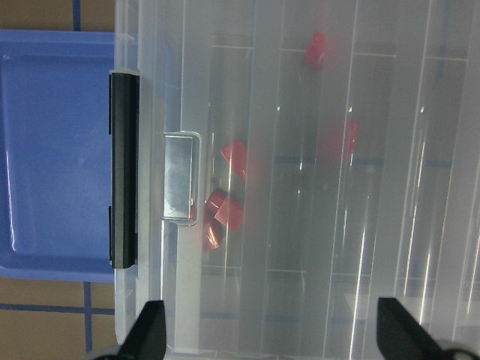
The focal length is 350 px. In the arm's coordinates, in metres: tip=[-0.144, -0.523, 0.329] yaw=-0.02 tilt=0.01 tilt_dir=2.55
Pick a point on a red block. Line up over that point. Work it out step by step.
Red block: at (313, 58)
Going straight down, the gripper lands at: (255, 197)
Offset right in the image: about 0.046 m
Offset up in the image: about 0.143 m
Image right, in the arm's axes = (cos(yaw), sin(yaw)) = (cos(-0.02), sin(-0.02)) = (1.000, -0.020)
Image up, in the arm's axes = (-sin(yaw), cos(yaw)) = (0.020, 1.000)
Move = offset right * image right + offset up * image up = 0.046 * (1.000, -0.020) + 0.143 * (0.020, 1.000) = (0.049, 0.142) m
New position = tip + move = (-0.144, -0.523) + (0.049, 0.142) = (-0.095, -0.381) m
Distance to move = sqrt(0.049^2 + 0.142^2) = 0.150 m
Lined up before the move (within 0.02 m)? 0.150 >= 0.02, so no
